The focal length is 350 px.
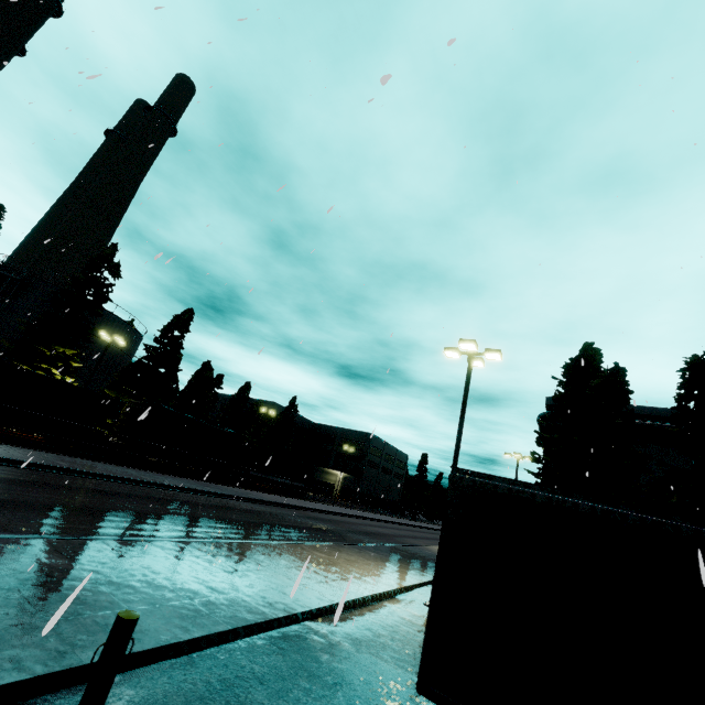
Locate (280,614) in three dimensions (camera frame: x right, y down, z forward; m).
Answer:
(-1.57, 5.68, 7.65)

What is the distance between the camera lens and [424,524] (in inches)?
2827

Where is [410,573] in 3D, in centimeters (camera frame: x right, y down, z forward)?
(271, 1035, 1652)

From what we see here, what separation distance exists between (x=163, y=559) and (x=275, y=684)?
5059mm

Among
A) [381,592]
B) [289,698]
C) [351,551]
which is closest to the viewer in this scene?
[289,698]

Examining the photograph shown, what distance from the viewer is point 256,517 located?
2184cm

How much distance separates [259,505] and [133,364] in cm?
2357

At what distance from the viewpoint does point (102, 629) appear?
525 centimetres

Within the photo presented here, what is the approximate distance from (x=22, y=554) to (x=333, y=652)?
643 centimetres

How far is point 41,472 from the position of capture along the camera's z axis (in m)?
16.8

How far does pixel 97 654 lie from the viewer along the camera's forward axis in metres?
4.66

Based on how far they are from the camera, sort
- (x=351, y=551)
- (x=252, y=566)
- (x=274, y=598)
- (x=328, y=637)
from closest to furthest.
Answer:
(x=328, y=637), (x=274, y=598), (x=252, y=566), (x=351, y=551)

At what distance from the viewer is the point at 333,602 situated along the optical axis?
9414mm

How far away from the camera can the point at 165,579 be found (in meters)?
7.71

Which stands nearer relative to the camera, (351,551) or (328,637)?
(328,637)

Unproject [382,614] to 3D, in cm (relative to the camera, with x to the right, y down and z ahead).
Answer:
(87, 754, 1016)

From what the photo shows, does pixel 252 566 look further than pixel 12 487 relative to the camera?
No

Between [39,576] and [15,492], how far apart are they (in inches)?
330

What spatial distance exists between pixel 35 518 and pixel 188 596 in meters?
6.43

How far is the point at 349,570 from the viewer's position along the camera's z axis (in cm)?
1365

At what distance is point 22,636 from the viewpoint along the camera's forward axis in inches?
181

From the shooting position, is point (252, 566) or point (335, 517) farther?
point (335, 517)

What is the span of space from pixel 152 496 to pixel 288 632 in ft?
48.8
